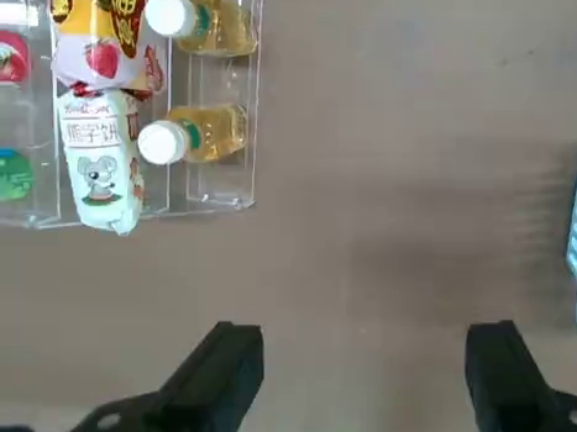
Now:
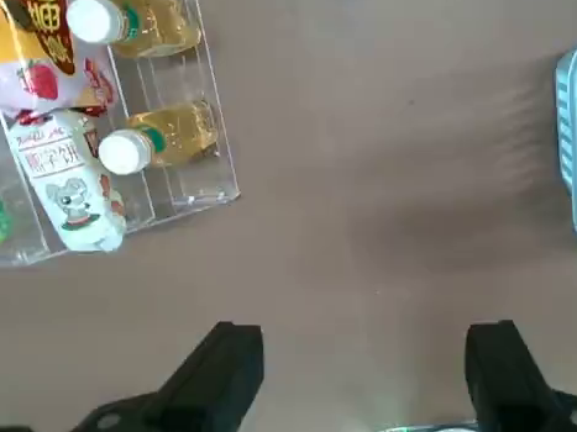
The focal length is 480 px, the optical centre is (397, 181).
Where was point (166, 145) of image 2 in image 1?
[201, 143]
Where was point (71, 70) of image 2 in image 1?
[132, 54]
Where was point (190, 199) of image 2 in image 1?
[205, 197]
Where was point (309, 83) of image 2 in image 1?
[347, 114]
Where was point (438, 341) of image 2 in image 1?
[410, 391]
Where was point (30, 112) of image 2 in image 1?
[85, 86]
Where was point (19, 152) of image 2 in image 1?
[62, 120]
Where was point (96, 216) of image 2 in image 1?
[118, 197]
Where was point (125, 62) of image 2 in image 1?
[180, 55]
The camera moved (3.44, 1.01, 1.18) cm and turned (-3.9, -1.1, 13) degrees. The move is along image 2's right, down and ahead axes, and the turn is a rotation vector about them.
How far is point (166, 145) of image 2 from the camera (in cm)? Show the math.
Match in image 1: (201, 143)
Lens distortion: small
With the camera's turn undone = (201, 143) rotated by (3.9, 1.1, -13) degrees = (204, 155)
Disparity in x = 204 - 166 = 38 px
Pixels from centre = 204 - 397 = -193 px
Depth = (focal length * move right - pixels from centre * move ahead) / disparity = (480 * 3.44 - (-193) * 1.18) / 38 = (1651.2 - (-227.74)) / 38 = 1878.94 / 38 = 49.4 cm
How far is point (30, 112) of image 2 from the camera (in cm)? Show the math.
Match in image 1: (85, 86)
Lens distortion: small
With the camera's turn undone = (85, 86) rotated by (3.9, 1.1, -13) degrees = (78, 125)
Disparity in x = 78 - 30 = 48 px
Pixels from centre = 78 - 397 = -319 px
Depth = (focal length * move right - pixels from centre * move ahead) / disparity = (480 * 3.44 - (-319) * 1.18) / 48 = (1651.2 - (-376.42)) / 48 = 2027.62 / 48 = 42.2 cm
